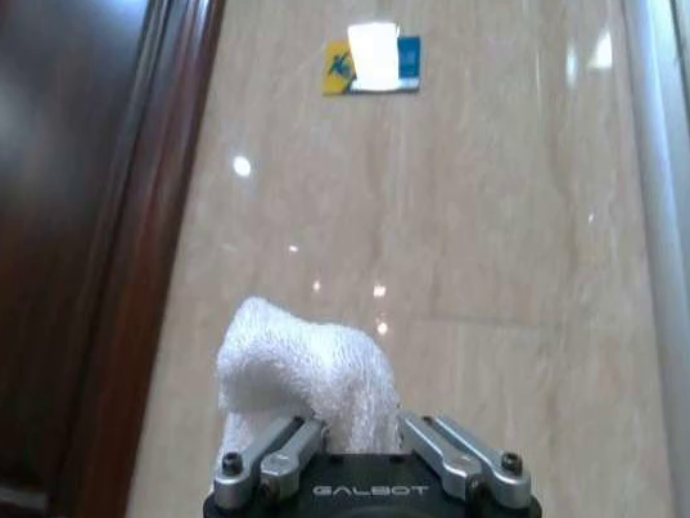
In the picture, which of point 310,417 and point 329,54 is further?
point 329,54

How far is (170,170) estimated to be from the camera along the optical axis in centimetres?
51.2

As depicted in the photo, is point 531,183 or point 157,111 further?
point 157,111

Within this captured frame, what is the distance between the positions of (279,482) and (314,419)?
4.4 cm

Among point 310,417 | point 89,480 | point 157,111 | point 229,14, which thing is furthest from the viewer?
point 157,111

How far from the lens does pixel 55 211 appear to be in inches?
26.11

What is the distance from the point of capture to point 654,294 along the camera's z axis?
392 millimetres

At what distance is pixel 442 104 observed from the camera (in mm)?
490

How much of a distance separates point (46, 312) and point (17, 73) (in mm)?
396

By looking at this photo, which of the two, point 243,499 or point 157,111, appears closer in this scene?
point 243,499

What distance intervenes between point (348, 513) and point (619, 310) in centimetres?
38.0

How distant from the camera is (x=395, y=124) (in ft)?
1.619

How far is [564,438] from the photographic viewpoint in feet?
1.224

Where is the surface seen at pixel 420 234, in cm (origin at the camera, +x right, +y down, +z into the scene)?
(8.0, -1.9, 44.9)

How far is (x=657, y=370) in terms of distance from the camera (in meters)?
0.376

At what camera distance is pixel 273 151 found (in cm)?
50.9

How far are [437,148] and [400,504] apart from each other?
15.55 inches

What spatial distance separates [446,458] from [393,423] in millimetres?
44

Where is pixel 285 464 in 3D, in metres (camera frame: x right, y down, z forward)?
(-0.019, 0.048, 0.127)

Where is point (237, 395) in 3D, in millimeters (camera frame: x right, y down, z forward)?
(-50, 47, 188)

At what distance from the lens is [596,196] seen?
1.407ft

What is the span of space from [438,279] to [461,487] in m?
0.314

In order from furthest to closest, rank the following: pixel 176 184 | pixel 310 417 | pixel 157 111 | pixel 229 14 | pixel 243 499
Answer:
pixel 157 111, pixel 229 14, pixel 176 184, pixel 310 417, pixel 243 499
